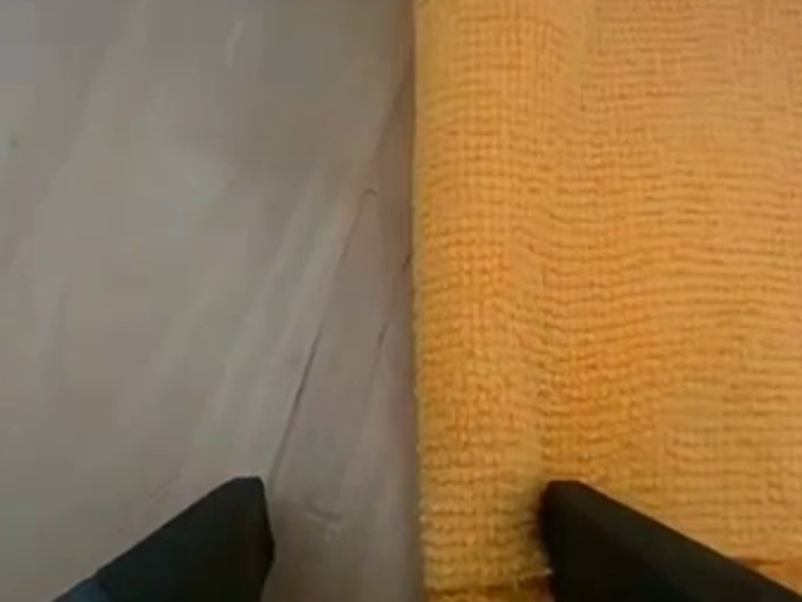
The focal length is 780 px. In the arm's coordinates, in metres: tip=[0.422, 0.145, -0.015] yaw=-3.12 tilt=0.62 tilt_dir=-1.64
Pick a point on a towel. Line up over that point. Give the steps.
Towel: at (760, 160)
Going straight down, the gripper lands at: (419, 531)
Offset right in the picture: about 0.053 m
Offset up in the picture: about 0.056 m
Picture right, in the arm's axes = (cos(yaw), sin(yaw)) = (cos(-3.12), sin(-3.12)) = (-1.000, -0.022)
Picture up, in the arm's axes = (-sin(yaw), cos(yaw)) = (0.022, -1.000)
Move = offset right * picture right + offset up * picture up = 0.053 * (-1.000, -0.022) + 0.056 * (0.022, -1.000) = (-0.052, -0.057) m
New position = tip + move = (0.422, 0.145) + (-0.052, -0.057) = (0.370, 0.088) m
Length of the move = sqrt((-0.052)^2 + (-0.057)^2) = 0.077 m
Already lined up (within 0.02 m)? 0.077 >= 0.02, so no
